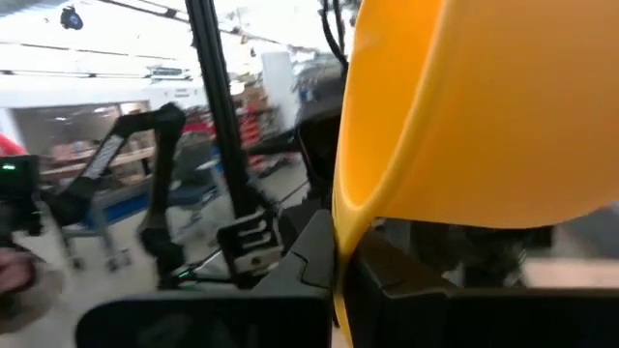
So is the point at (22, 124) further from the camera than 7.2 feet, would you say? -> yes
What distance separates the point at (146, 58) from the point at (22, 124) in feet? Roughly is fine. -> 5
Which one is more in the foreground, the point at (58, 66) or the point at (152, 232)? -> point at (152, 232)
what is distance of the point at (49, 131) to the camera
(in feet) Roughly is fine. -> 11
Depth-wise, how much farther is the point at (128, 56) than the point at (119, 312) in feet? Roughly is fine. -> 13
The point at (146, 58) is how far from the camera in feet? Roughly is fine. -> 13
